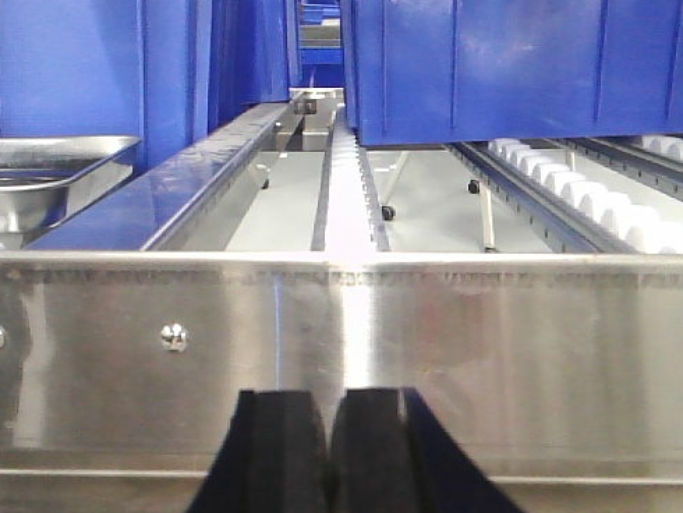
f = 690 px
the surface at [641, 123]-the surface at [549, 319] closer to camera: surface at [549, 319]
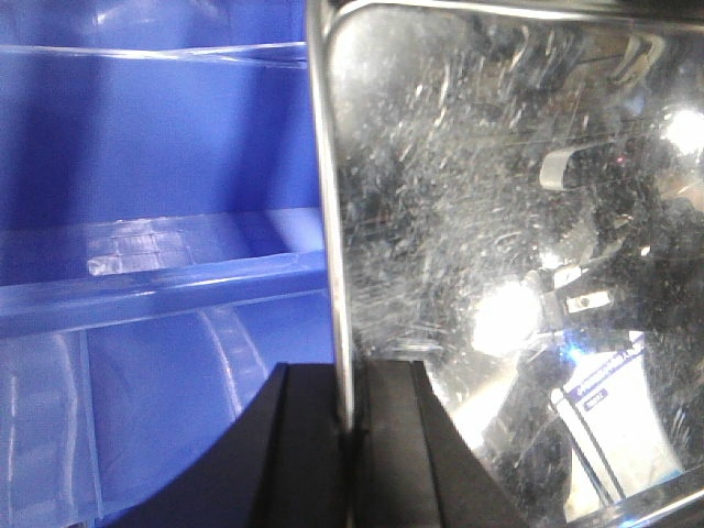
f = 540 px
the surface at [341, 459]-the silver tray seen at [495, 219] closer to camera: surface at [341, 459]
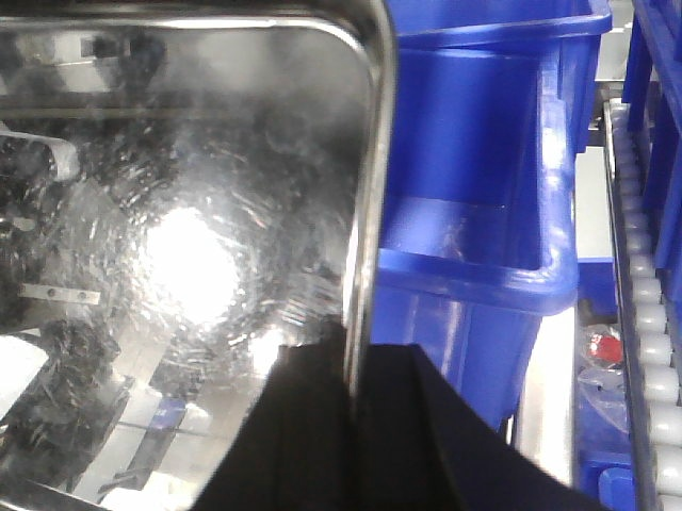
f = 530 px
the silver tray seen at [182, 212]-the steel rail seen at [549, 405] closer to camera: silver tray
